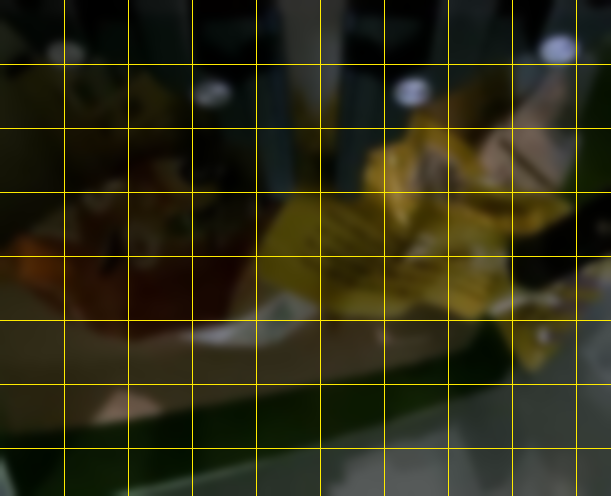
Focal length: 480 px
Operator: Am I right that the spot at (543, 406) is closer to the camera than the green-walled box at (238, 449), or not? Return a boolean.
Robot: False
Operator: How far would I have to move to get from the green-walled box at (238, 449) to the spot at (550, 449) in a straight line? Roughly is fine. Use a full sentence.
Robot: The Euclidean distance from the green-walled box at (238, 449) to the spot at (550, 449) measures 41cm.
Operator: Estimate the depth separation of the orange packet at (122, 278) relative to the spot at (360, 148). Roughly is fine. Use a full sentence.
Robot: From the camera, the orange packet at (122, 278) is more distant than the spot at (360, 148) by 2cm.
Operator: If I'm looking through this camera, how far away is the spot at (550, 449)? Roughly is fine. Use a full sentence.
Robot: Looking through the camera, the spot at (550, 449) is about 44cm away.
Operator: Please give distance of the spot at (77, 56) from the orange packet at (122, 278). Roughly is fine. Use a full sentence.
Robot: The actual distance between the spot at (77, 56) and the orange packet at (122, 278) is close to 7cm.
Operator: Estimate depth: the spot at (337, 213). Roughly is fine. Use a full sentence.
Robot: Relative to the camera, the spot at (337, 213) sits at a depth of 13cm.
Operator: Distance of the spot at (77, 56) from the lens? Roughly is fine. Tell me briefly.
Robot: The spot at (77, 56) appears at a camera distance of 7cm.
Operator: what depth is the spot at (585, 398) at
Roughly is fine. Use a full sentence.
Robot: Along the camera's viewing axis, the spot at (585, 398) is 51cm out.
